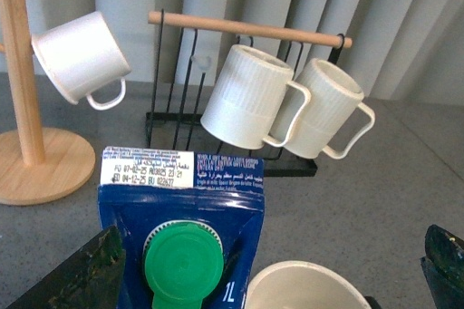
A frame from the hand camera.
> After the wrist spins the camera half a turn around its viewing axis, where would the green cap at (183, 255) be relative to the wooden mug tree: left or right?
Left.
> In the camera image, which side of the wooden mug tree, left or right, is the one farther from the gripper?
Left.
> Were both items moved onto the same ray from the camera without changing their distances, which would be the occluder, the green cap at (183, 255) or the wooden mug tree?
The green cap.
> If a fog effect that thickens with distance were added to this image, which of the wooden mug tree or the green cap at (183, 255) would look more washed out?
The wooden mug tree.
